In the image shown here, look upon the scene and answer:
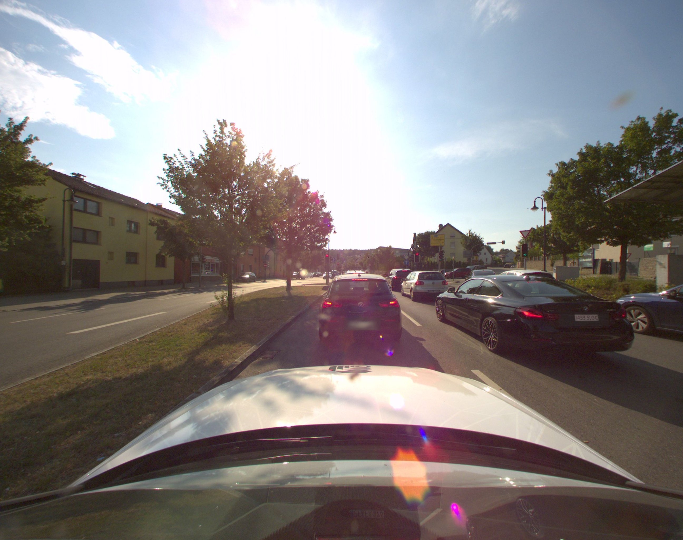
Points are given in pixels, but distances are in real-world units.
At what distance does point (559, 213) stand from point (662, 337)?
1074 centimetres

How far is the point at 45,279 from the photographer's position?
1653 centimetres

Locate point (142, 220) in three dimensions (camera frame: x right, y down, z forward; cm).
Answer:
(-1897, -438, 2381)

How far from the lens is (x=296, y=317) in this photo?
7.98m

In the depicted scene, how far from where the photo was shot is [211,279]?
35976mm

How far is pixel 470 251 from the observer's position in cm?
5333

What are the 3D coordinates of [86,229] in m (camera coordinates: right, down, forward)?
(-19.00, -2.80, 18.65)

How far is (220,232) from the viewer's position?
624 centimetres

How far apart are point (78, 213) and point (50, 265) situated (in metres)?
3.93

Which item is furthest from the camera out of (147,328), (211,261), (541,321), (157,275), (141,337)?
(211,261)

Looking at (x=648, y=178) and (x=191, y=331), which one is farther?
(x=648, y=178)

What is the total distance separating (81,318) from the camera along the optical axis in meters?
8.73

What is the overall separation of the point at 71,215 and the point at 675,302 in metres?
28.7

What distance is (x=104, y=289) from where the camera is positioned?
2012cm

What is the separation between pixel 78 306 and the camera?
471 inches

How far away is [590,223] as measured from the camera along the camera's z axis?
1229 centimetres

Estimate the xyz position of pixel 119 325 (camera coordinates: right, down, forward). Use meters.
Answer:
(-6.68, 1.64, 7.52)

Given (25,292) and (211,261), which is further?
(211,261)

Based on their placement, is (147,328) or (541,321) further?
(147,328)

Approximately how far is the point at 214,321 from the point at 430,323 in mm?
6055

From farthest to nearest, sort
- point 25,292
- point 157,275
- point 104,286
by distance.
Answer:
point 157,275 > point 104,286 > point 25,292

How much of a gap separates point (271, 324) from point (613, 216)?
1963 cm

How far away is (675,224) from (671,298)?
9908mm
